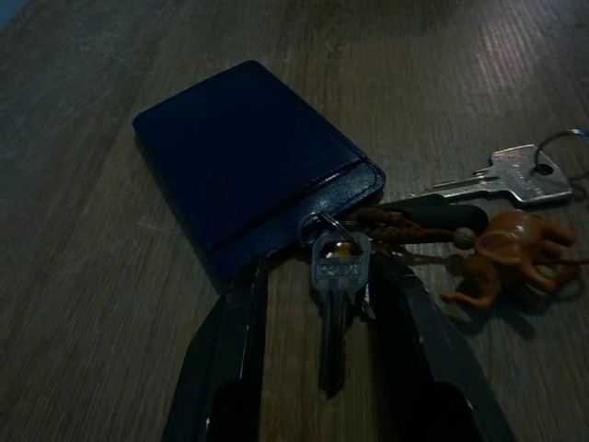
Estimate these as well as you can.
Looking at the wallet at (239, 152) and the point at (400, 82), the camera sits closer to the wallet at (239, 152).
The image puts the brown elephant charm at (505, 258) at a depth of 3.9 in.
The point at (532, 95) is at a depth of 6.1 in.
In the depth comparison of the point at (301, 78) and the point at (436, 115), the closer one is the point at (436, 115).
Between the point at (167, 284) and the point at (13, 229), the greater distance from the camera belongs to the point at (13, 229).
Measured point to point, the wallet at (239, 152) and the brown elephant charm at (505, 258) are 4.1 in apart.
